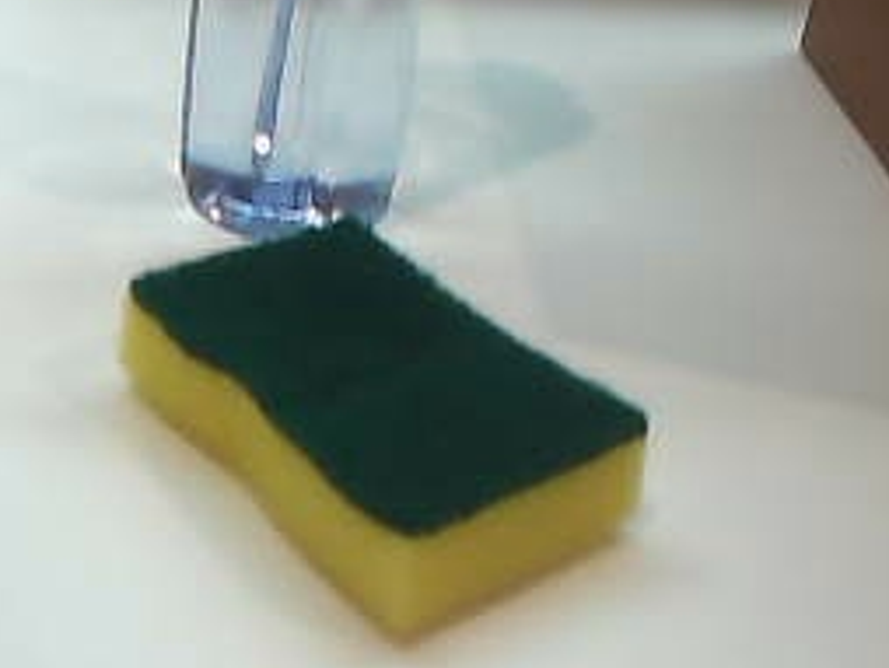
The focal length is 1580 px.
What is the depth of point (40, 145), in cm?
47.9
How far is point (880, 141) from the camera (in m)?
0.507
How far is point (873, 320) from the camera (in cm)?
43.2
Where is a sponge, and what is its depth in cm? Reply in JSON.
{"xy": [432, 459], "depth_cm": 32.2}
